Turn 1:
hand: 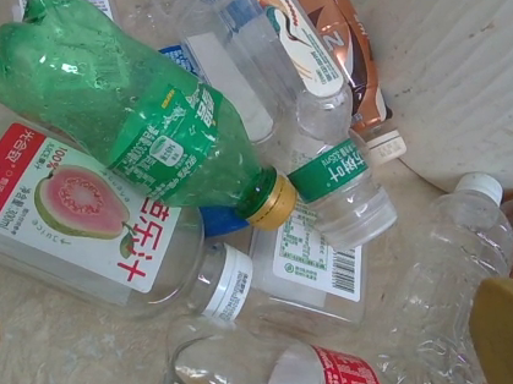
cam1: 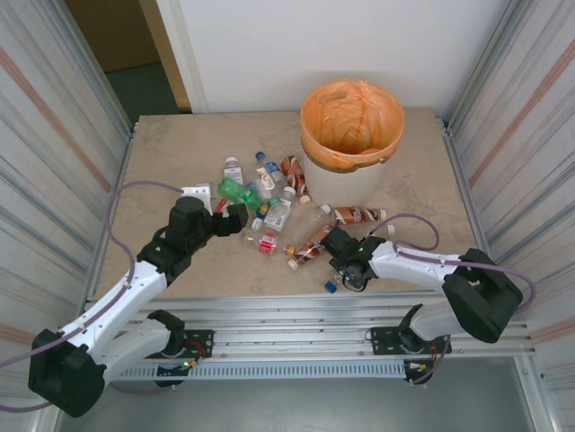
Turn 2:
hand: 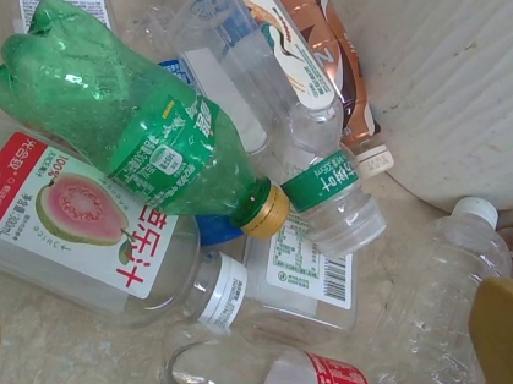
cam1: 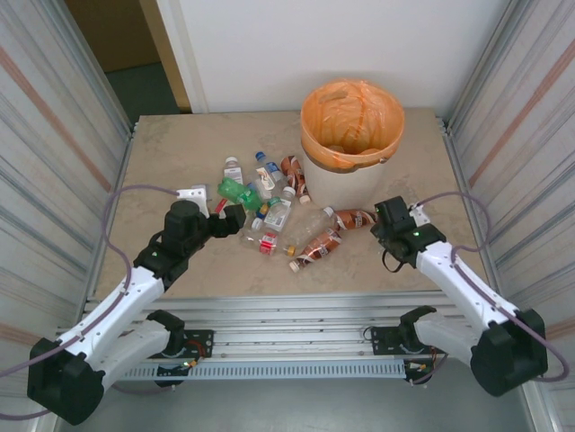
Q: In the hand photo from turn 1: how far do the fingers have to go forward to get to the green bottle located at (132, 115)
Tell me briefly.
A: 11.7 cm more.
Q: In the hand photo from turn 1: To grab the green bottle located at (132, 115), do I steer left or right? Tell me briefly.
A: Confirmed: left.
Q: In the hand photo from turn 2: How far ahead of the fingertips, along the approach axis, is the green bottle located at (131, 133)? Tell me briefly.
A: 12.0 cm in the pointing direction.
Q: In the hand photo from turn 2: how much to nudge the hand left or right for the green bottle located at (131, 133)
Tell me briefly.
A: 4.3 cm left.
